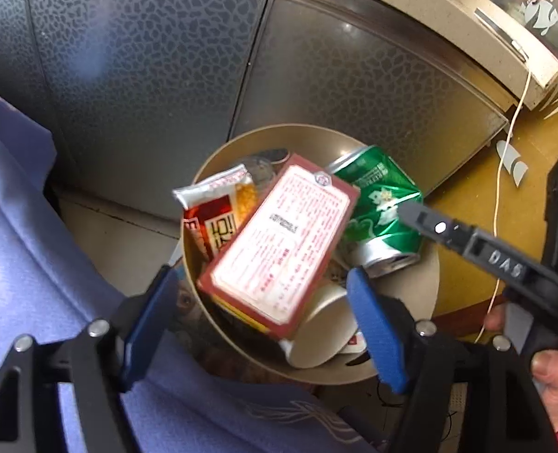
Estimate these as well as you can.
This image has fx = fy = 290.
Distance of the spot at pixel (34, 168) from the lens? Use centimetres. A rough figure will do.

30 centimetres

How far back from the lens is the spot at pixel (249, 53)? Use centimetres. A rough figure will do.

30 centimetres

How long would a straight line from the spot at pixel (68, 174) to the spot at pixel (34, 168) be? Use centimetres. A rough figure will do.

37 centimetres

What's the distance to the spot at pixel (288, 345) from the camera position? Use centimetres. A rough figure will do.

17 centimetres

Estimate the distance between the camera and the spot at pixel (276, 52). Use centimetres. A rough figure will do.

29 centimetres

